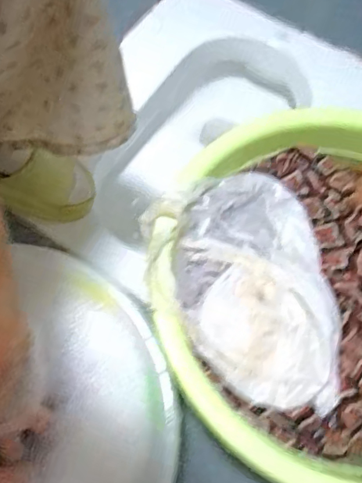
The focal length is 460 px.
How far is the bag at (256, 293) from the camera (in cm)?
47.9
